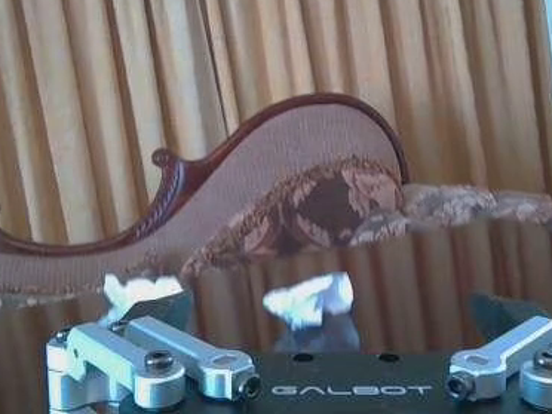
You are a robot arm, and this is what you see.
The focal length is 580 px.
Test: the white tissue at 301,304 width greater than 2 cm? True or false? True
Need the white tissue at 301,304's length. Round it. 7 cm
